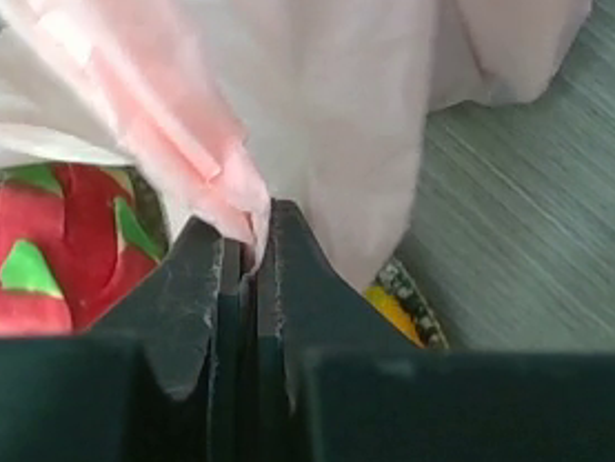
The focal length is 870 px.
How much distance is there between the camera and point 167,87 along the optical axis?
121 millimetres

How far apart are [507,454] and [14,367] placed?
19mm

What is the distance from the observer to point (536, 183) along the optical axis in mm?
337

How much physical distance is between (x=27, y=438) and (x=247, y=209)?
0.292ft

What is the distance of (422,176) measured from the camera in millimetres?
349

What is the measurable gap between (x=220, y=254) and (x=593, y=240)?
0.244m

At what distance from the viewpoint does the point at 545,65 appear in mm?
310

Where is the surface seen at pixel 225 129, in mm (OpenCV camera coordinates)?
(-12, -14, 123)

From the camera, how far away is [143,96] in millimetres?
120

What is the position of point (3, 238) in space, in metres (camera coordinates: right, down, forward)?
(-0.101, 0.002, 0.286)

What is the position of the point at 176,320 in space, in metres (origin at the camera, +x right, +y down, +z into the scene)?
(-0.014, 0.009, 0.092)

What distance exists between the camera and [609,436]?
0.112 feet

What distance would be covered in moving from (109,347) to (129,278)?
0.262m

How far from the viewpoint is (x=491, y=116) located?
0.344 meters

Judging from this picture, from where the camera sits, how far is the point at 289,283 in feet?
0.339

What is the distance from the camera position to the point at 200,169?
12.0 centimetres
